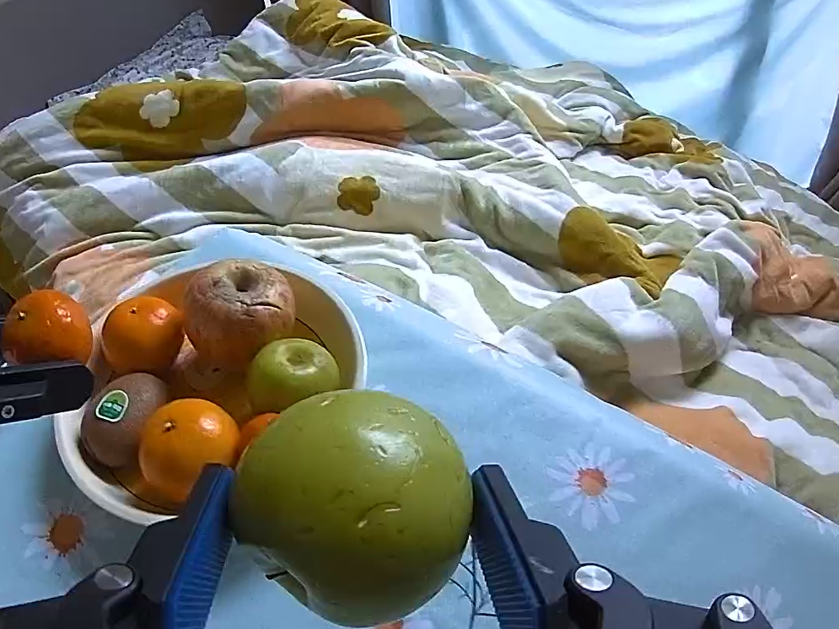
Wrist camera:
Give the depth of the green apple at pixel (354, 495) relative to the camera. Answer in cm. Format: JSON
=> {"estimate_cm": 9.5}
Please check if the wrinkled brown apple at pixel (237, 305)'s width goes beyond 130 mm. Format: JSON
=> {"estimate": false}
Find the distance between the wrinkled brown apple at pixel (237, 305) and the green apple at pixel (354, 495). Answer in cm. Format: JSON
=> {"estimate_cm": 21.0}
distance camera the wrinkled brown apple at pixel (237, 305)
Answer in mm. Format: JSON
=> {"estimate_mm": 288}
